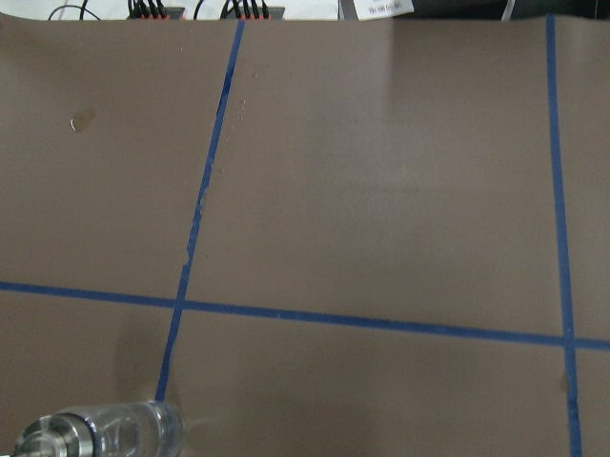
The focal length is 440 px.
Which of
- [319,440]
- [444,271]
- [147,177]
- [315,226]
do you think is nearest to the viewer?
[319,440]

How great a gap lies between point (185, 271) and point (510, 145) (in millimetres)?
399

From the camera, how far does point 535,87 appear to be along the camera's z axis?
52.7 centimetres

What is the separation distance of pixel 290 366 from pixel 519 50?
18.41 inches

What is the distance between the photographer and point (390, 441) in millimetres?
421

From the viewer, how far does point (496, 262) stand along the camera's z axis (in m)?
0.465

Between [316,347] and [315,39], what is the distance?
39.5cm

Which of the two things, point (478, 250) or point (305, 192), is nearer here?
point (478, 250)

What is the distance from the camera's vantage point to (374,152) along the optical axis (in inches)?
20.53

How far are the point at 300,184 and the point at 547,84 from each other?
319mm

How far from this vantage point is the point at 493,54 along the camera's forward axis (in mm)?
547

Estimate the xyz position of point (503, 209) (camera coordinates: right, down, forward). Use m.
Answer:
(0.216, -0.019, 0.482)

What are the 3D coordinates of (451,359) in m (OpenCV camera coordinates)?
(0.144, 0.132, 0.439)

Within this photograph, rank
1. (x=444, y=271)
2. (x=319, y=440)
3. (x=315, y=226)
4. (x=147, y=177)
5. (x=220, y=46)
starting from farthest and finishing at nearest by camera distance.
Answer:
(x=220, y=46) > (x=147, y=177) > (x=315, y=226) > (x=444, y=271) > (x=319, y=440)

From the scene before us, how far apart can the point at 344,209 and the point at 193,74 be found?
0.281 m

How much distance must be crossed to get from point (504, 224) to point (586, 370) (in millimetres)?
161

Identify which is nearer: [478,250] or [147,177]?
[478,250]

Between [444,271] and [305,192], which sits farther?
[305,192]

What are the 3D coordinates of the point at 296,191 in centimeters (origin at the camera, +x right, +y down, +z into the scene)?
(-1.1, -4.1, 51.6)

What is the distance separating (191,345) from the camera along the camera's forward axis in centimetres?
47.2

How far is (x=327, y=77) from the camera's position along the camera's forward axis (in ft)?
1.846

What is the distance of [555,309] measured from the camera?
443mm

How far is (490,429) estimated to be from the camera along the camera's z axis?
0.415 metres
